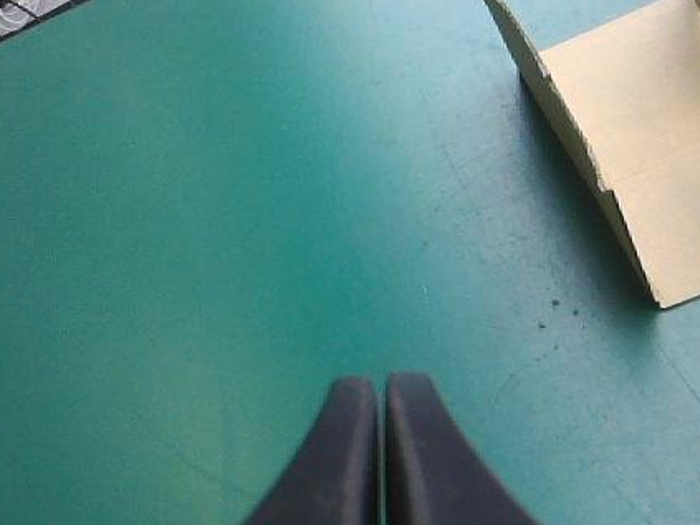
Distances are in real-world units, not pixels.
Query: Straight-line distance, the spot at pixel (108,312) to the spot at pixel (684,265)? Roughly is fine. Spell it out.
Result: Thirty-two centimetres
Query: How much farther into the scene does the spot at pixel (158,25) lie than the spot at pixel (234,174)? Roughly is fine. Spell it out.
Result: Twelve centimetres
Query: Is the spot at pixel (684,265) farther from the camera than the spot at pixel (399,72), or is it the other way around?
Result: The spot at pixel (399,72)
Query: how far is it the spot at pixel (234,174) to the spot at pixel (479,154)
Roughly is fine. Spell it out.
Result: Sixteen centimetres
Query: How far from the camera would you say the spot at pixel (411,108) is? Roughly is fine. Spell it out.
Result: Forty-nine centimetres
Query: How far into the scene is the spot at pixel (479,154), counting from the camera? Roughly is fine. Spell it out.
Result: Forty-five centimetres
